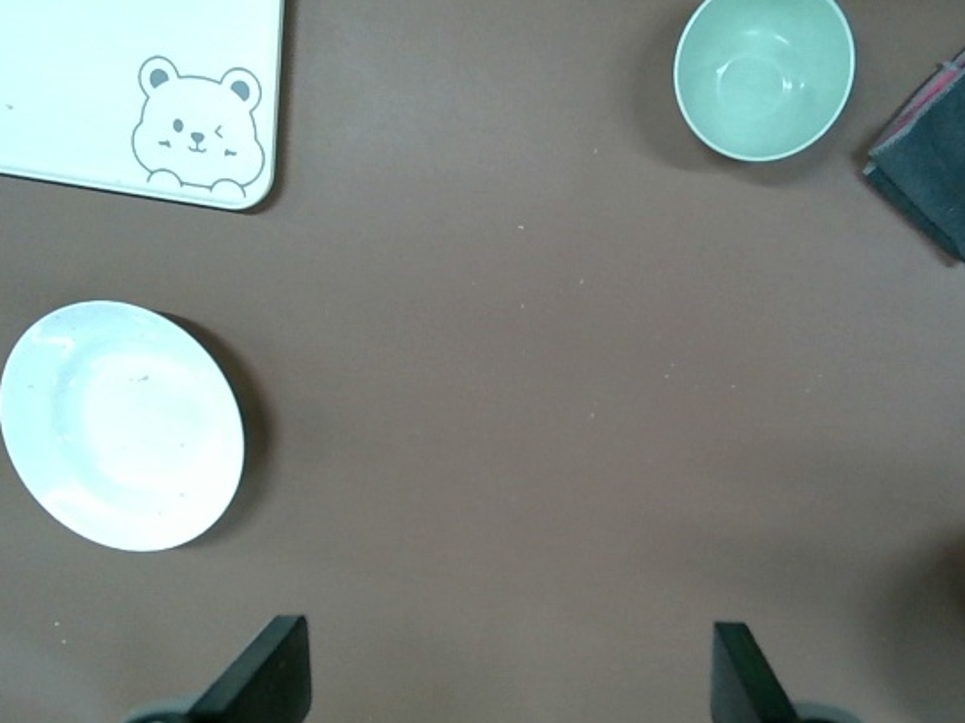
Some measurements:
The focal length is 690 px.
> What would you say the width of the plate at (119, 410) is?
1: 0.117 m
2: 0.059 m
3: 0.230 m
4: 0.451 m
3
> The plate at (119, 410) is how far from the camera?
1: 0.608 m
2: 1.053 m
3: 1.825 m
4: 3.163 m
1
